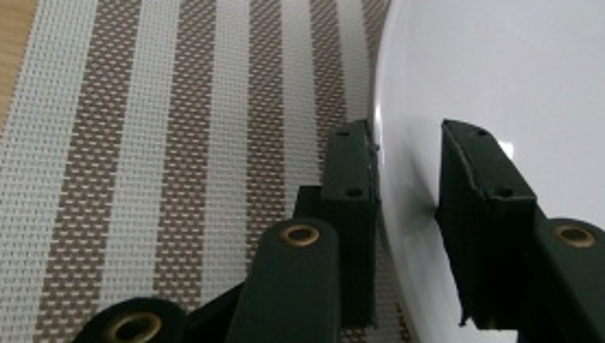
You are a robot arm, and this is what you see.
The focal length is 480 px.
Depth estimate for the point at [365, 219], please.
Roughly 75 mm.

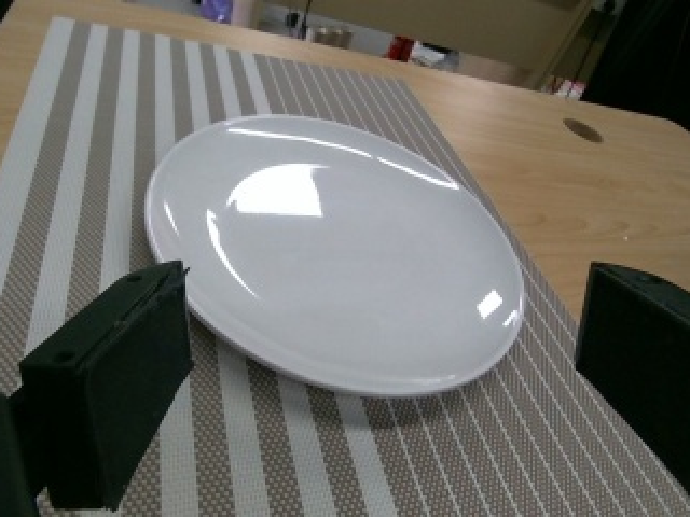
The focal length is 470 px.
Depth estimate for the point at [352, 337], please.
Roughly 212 mm.

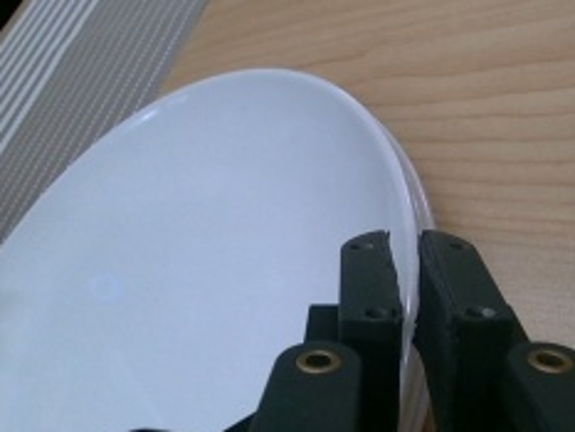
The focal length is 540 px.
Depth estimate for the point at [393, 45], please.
Roughly 209 mm.

